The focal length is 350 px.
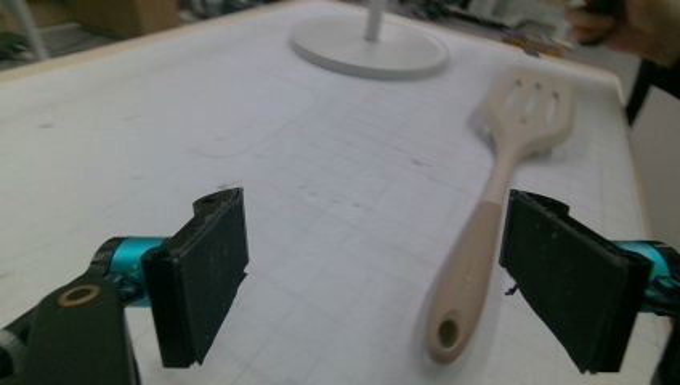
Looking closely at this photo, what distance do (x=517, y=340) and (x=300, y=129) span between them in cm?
21.3

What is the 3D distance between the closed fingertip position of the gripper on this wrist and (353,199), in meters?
0.121

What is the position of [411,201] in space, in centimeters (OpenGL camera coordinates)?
(4.9, -0.6, -23.9)

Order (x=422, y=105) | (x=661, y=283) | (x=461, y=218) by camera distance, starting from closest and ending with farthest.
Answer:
1. (x=661, y=283)
2. (x=461, y=218)
3. (x=422, y=105)

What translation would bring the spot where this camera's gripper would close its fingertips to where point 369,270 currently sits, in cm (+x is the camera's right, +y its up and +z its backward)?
(0.7, -3.5, -7.9)

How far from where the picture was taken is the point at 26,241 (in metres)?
0.183

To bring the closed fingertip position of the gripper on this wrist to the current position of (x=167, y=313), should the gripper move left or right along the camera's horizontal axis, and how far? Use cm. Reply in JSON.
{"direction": "left", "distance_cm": 4.3}

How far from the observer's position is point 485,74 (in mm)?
440

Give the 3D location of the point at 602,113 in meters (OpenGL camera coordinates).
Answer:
(0.296, 0.090, -0.390)

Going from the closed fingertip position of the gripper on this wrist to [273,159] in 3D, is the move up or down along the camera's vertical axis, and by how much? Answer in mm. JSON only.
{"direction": "up", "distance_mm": 32}

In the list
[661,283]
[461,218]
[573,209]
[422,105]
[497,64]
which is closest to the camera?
[661,283]

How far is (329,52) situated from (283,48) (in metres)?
0.065

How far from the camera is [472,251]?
0.623 ft

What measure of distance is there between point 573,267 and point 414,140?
23.4 cm

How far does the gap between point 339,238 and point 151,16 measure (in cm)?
223.1

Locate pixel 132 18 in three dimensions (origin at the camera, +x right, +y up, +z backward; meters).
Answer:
(-1.127, 0.943, -1.870)

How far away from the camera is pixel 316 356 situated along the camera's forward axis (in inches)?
6.04

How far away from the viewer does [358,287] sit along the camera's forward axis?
7.18 inches

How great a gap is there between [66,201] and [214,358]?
0.460 feet

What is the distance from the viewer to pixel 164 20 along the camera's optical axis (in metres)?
1.987

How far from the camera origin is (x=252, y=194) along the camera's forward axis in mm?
228

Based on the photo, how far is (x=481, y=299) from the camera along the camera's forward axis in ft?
0.559

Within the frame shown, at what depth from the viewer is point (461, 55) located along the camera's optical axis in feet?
1.586

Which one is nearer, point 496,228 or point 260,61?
point 496,228

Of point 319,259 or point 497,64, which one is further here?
point 497,64
